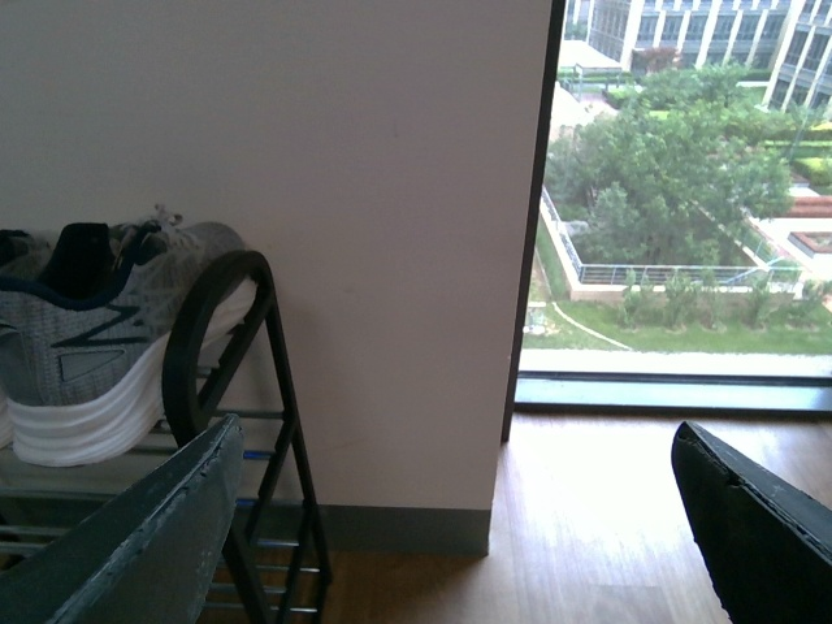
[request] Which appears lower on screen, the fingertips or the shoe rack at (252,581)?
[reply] the shoe rack at (252,581)
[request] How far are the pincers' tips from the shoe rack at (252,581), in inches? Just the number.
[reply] 16
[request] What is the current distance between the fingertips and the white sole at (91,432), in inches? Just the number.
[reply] 11
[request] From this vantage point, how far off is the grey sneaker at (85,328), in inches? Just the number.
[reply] 12
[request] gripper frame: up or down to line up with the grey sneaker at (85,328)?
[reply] down
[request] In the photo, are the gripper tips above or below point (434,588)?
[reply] above
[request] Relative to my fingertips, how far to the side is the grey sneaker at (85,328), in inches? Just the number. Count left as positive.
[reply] 8
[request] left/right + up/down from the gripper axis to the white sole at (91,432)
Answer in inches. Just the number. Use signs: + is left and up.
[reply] (8, -6)
